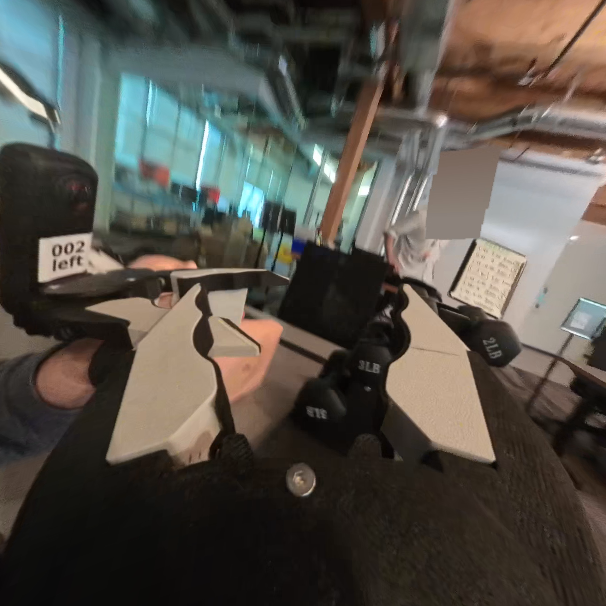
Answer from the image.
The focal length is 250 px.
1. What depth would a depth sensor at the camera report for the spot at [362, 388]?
The camera is 1.3 feet from the spot at [362, 388].
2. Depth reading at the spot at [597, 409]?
Its depth is about 6.3 feet.
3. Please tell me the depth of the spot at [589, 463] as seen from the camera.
About 6.6 feet from the camera.
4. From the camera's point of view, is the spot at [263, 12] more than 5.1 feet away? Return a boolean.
true
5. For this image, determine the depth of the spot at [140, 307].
About 0.5 feet.
